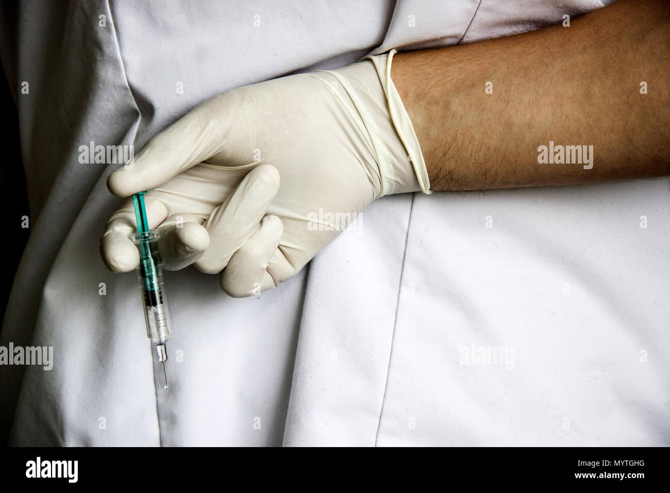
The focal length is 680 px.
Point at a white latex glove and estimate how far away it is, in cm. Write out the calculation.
Location: (248, 168)
Endpoints: (100, 249), (406, 112)
Apparent size = sqrt((406 - 100)^2 + (249 - 112)^2) = 335 px
Real size ≈ 18.4 cm
Distance = focal length * real size / apparent size = 680 * 18.4 / 335 = 37.3 cm
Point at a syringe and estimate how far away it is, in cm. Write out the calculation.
Location: (151, 281)
Endpoints: (138, 193), (166, 388)
Apparent size = sqrt((166 - 138)^2 + (388 - 193)^2) = 197 px
Real size ≈ 10.2 cm
Distance = focal length * real size / apparent size = 680 * 10.2 / 197 = 35.2 cm
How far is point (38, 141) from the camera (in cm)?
42.7
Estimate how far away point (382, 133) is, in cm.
38.8
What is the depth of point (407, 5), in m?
0.36
